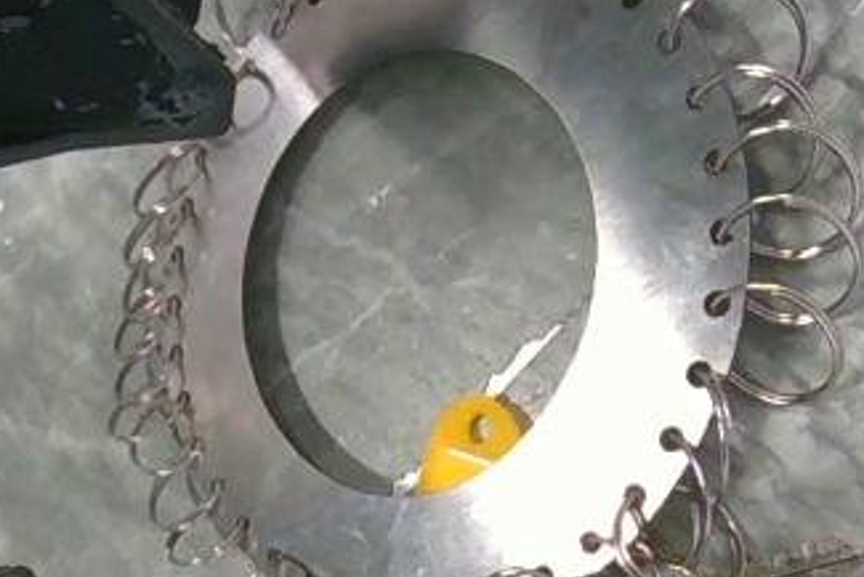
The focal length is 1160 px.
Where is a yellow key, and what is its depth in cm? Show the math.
Location: (477, 434)
Edges: (416, 491), (505, 402)
Span in the image = √((505 - 416)² + (491 - 402)²) = 126 px
Physical span ≈ 2.5 cm
Depth = focal length × physical span / span in the image = 1160 × 2.5 / 126 = 23.0 cm
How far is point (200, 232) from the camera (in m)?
0.266
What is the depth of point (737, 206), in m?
0.181
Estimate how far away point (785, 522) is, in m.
0.189
